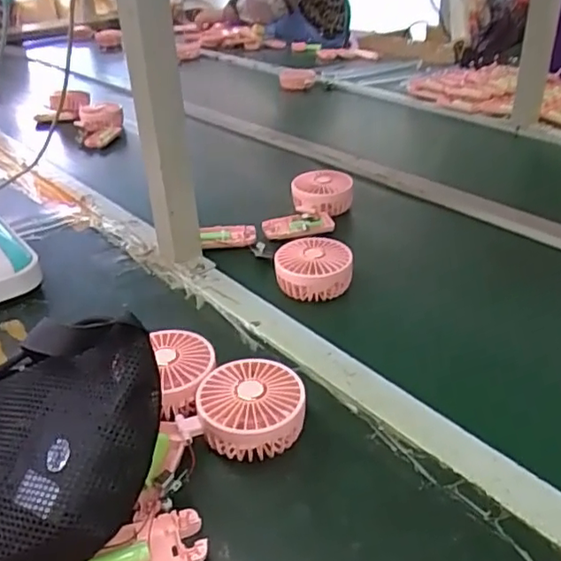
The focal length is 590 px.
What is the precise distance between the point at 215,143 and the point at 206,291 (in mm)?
533

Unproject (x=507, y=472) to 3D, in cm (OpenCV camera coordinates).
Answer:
(16.8, 14.2, 43.6)

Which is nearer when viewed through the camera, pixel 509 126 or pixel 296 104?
pixel 509 126

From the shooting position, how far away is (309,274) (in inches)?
24.80

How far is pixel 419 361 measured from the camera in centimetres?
65.9

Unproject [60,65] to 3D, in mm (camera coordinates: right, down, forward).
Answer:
(-706, -689, 1896)

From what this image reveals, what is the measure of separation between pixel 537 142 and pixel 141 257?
0.697 metres

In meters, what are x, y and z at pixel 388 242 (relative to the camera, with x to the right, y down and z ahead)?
(0.139, -0.048, 0.761)

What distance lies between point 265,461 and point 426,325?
1.025 ft

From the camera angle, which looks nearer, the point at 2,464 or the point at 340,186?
the point at 2,464

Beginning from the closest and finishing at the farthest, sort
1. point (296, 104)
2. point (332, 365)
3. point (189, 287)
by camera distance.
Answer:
point (332, 365)
point (189, 287)
point (296, 104)

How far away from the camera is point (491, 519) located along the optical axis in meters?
0.412

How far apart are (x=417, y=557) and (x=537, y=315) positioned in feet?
1.117

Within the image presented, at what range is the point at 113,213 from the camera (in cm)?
85.5

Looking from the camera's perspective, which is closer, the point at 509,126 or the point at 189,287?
the point at 189,287

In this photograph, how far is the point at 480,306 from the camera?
68.6cm

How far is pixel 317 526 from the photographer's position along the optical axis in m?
0.416

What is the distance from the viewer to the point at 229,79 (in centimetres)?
148.8

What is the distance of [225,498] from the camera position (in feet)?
1.435

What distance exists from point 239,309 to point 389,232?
24.9 cm

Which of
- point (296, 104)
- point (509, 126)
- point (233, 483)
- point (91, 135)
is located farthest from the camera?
point (296, 104)

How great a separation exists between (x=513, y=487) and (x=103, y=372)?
0.990 ft

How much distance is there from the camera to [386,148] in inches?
50.94
